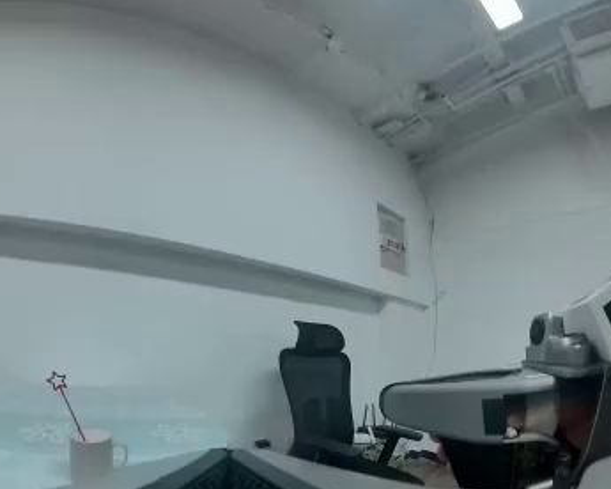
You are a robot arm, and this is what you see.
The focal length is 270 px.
Report the depth value at point (146, 131). (in centimeters)
Answer:
124.1 cm
What's the distance to point (209, 424) from the camera position? (in centimeters)
Answer:
69.5 cm
Work out whether point (367, 280) or the cup at (91, 456) is the more distant one.
Answer:
Point (367, 280)
